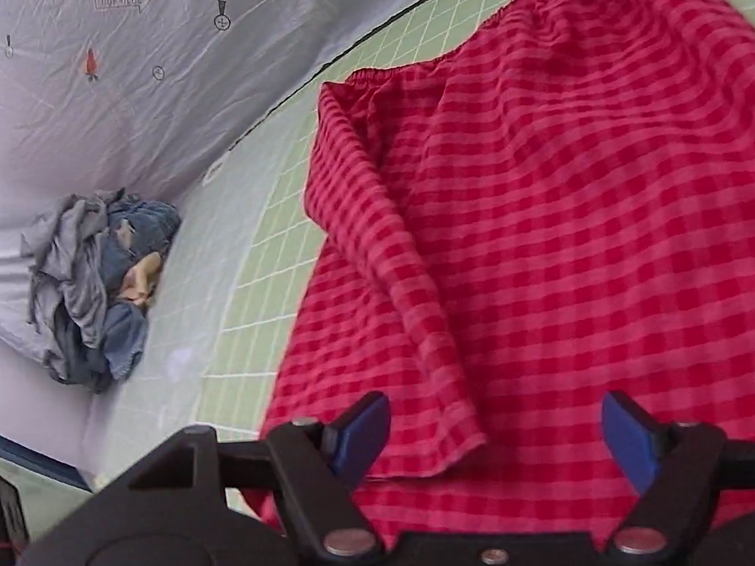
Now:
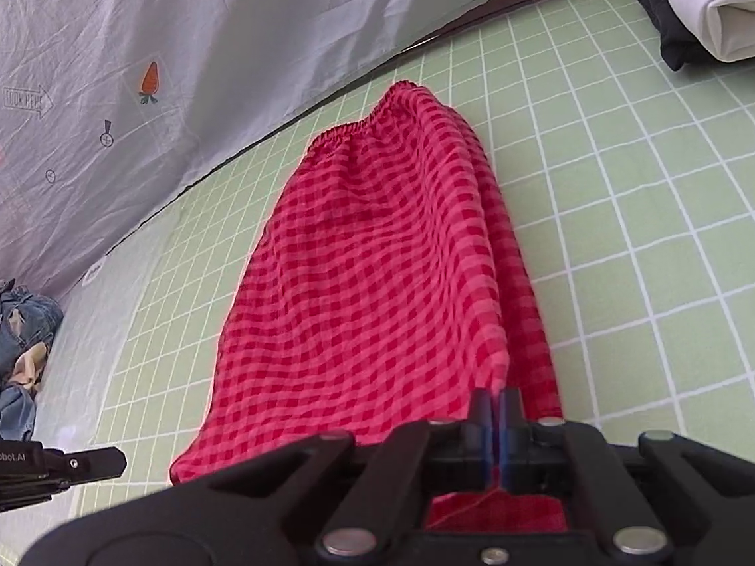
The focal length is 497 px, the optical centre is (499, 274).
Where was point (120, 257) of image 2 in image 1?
[246, 150]
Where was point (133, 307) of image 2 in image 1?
[261, 205]
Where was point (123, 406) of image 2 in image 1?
[247, 327]
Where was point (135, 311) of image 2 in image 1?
[265, 209]
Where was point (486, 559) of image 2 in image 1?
on the gripper
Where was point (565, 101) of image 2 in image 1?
out of view
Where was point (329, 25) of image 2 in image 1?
out of view
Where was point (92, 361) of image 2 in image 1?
[211, 271]
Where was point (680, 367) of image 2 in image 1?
out of view
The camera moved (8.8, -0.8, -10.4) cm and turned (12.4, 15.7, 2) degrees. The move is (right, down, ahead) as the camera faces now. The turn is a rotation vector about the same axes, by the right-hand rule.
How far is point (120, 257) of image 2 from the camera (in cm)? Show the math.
In image 1: (246, 150)
Lens distortion: too large to triangulate
Depth ≈ 66.4 cm
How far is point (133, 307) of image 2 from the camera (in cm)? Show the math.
In image 1: (261, 205)
Lens distortion: too large to triangulate
Depth ≈ 52.1 cm
